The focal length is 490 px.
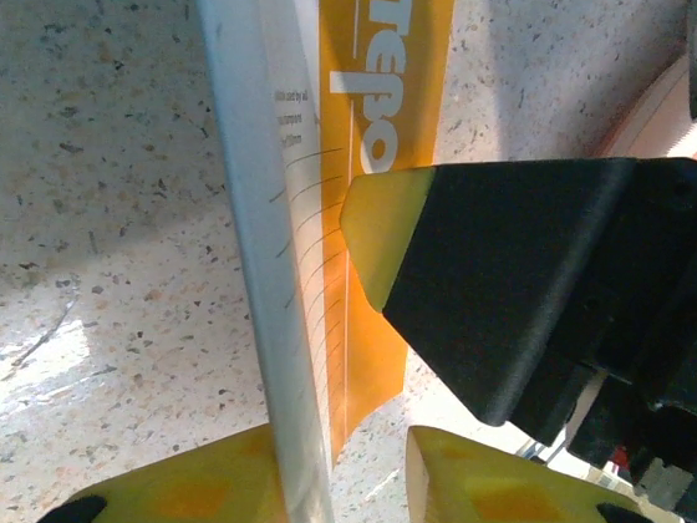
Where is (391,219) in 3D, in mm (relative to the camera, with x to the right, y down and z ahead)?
(10, -9, 108)

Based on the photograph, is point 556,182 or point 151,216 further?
point 151,216

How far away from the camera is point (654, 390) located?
85mm

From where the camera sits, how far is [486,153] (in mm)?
200

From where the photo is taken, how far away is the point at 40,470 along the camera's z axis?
0.119 meters

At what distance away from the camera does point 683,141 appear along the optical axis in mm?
248

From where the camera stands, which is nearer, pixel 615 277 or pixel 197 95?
pixel 615 277

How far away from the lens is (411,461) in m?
0.088

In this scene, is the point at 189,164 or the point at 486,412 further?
the point at 189,164

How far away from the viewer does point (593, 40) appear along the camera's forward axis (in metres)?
0.228

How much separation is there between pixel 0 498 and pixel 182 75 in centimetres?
11.1

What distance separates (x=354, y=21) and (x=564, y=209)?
8.4 cm

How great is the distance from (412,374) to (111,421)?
5.10 inches

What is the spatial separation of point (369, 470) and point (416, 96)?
0.533 ft

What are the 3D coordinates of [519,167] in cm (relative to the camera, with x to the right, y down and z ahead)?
(3.2, -1.8, 9.1)

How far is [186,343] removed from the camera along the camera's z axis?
0.136 metres

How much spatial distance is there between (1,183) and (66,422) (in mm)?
61

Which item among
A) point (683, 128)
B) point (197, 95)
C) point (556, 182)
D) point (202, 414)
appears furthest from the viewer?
point (683, 128)

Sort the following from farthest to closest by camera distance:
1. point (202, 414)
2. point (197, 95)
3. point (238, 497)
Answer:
1. point (202, 414)
2. point (197, 95)
3. point (238, 497)

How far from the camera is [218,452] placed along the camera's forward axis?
0.076 m

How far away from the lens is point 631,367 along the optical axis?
0.092 m

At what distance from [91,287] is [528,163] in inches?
3.94

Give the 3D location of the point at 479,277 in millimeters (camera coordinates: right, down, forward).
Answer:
(26, 3, 96)
